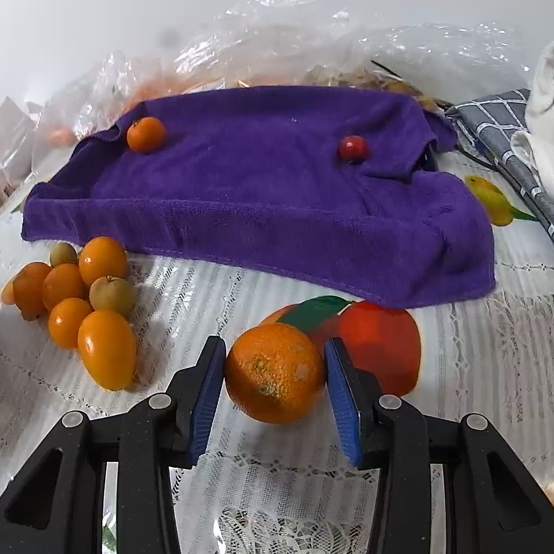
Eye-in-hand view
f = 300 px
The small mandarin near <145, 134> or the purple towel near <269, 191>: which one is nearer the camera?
The purple towel sits closer.
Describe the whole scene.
A black gripper with blue pads is at a round orange fruit over a light, fruit-printed tablecloth. Behind it lies a purple towel with a small orange fruit and a small red fruit on it, and a cluster of orange and greenish fruits sits to the left. Clear plastic bags are at the back, and folded cloths are at the right.
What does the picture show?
A gripper at an orange fruit on a patterned tablecloth, with a purple towel and more small fruits nearby.
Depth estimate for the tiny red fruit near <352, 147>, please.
Depth: 20.7 cm.
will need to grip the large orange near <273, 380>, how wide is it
It's about 3.6 cm across.
